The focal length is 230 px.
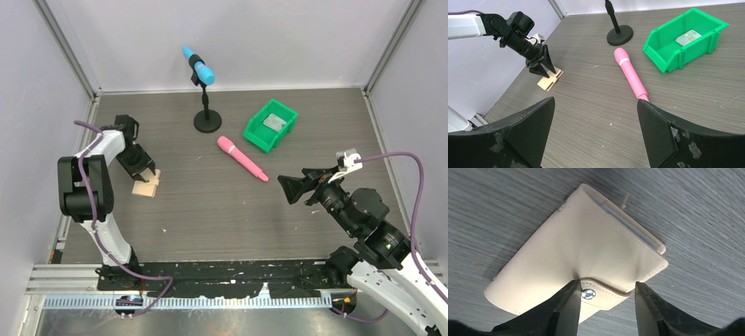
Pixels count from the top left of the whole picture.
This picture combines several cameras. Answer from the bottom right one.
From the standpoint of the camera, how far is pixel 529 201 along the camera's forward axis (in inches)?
5.04

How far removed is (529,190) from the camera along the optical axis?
0.405 feet

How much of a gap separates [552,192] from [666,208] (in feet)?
0.221

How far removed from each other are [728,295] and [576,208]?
0.174 m

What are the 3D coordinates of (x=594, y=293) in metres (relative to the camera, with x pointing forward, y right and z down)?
(0.159, -0.001, 0.029)

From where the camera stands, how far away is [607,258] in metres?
0.143

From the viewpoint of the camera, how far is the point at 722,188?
0.131 m

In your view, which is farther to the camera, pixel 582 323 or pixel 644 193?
pixel 582 323

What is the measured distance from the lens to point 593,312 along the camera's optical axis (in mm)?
178

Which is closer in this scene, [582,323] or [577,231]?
[577,231]

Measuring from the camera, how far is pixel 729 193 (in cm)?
13.4

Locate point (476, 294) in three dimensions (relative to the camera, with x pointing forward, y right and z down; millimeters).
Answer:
(177, -90, 32)

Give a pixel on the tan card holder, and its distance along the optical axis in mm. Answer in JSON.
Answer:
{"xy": [572, 251], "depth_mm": 137}

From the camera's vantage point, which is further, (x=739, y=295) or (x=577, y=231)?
(x=739, y=295)

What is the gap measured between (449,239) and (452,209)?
23 mm

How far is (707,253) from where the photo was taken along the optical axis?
167 millimetres

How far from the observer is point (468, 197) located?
124 millimetres

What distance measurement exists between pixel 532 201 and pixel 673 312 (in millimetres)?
92
